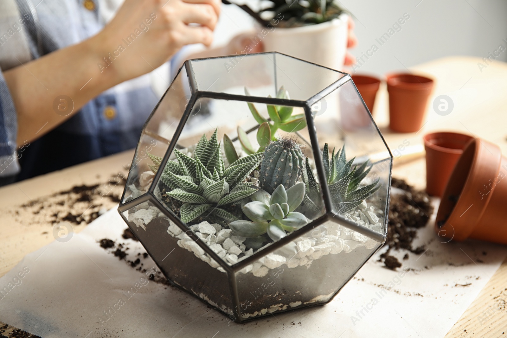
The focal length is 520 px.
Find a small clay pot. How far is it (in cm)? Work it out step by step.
Location: (442, 158)
Edge pixels: (430, 194), (450, 132)
Size in the image = sqrt((450 - 430)**2 + (194 - 132)**2) = 65 px
Real size ~ 6.6 cm
Depth = focal length * real size / size in the image = 520 * 6.6 / 65 = 52.8 cm
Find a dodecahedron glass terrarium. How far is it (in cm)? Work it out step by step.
Location: (258, 184)
Edge pixels: (189, 292), (333, 71)
Size in the image = sqrt((333 - 189)**2 + (292 - 71)**2) = 264 px
Real size ~ 19.4 cm
Depth = focal length * real size / size in the image = 520 * 19.4 / 264 = 38.2 cm
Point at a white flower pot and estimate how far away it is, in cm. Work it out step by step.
Location: (311, 41)
Edge pixels: (262, 40), (346, 42)
Size in the image = sqrt((346 - 262)**2 + (42 - 40)**2) = 84 px
Real size ~ 9.4 cm
Depth = focal length * real size / size in the image = 520 * 9.4 / 84 = 58.2 cm
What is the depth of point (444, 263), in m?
0.448
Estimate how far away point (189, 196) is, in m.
0.375
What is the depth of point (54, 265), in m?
0.440
